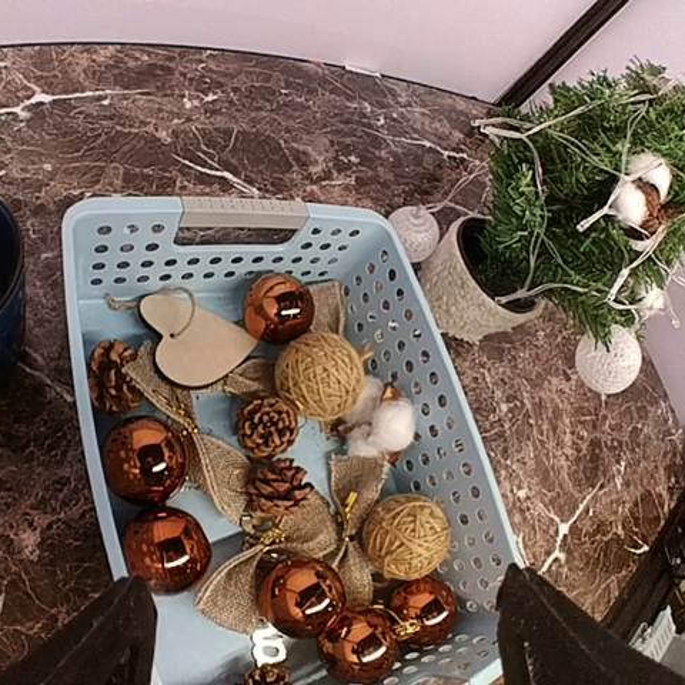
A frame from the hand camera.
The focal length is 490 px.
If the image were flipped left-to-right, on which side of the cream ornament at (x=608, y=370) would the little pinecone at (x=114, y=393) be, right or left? Right.
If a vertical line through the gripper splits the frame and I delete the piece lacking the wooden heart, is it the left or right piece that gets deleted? Right.
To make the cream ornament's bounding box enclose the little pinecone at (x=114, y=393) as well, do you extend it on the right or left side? Left.
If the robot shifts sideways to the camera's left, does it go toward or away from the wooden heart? Toward.
